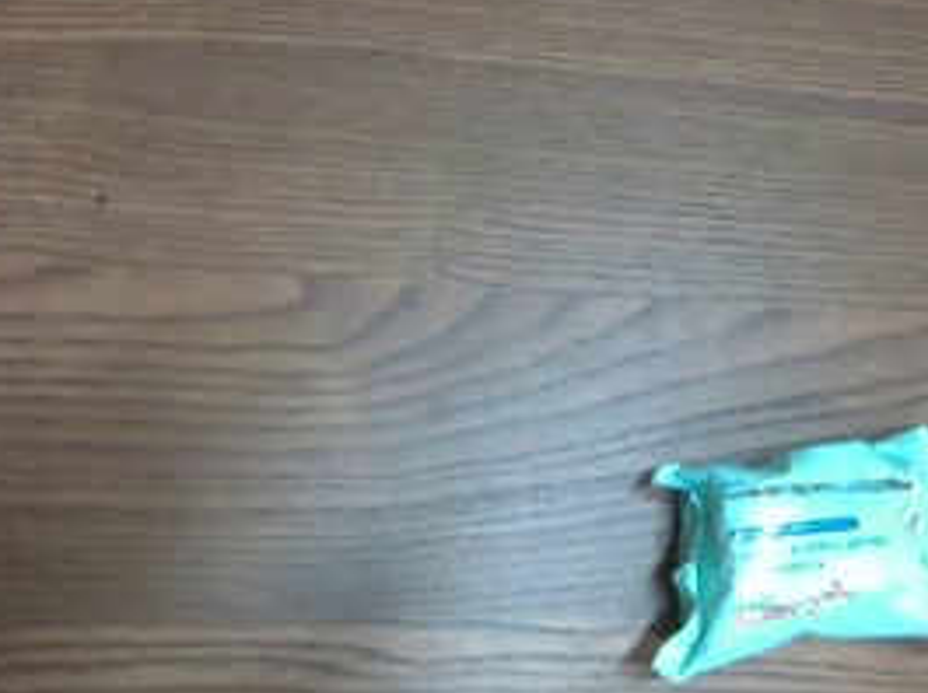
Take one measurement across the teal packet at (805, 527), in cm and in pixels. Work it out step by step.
True size ≈ 6.5 cm
Endpoints: (797, 453), (818, 633)
Size in pixels = √((818 − 797)² + (633 − 453)²) = 181 px
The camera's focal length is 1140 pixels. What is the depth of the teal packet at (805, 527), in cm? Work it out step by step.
Depth = focal length × true size ÷ size in pixels = 1140 × 6.5 ÷ 181 = 40.9 cm
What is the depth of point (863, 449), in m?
0.424
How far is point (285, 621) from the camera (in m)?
0.390
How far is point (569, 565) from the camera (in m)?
0.416
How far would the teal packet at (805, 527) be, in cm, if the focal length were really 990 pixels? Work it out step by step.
Depth = focal length × true size ÷ size in pixels = 990 × 6.5 ÷ 181 = 35.6 cm
